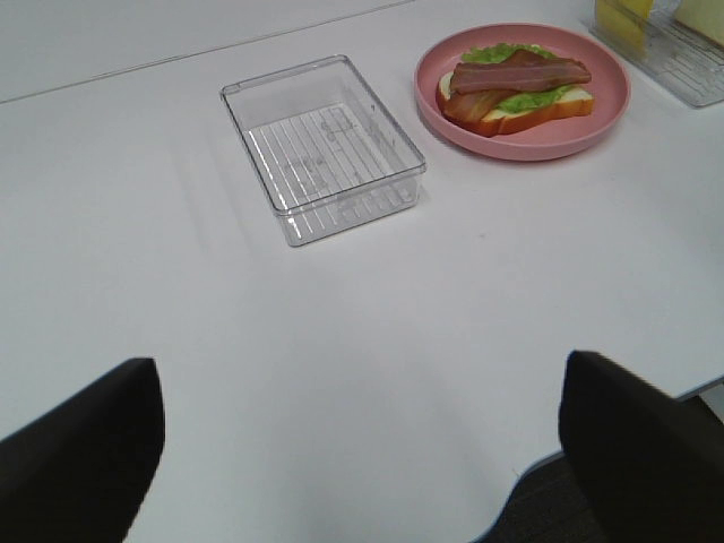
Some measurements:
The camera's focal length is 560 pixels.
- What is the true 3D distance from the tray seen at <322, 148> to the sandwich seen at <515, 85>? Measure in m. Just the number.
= 0.198
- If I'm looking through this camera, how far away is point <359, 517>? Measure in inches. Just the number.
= 13.1
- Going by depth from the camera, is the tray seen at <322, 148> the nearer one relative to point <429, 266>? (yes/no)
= no
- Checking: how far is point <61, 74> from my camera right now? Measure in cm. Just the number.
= 66.2
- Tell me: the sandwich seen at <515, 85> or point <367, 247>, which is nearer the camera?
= point <367, 247>
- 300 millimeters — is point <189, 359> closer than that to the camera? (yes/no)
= no
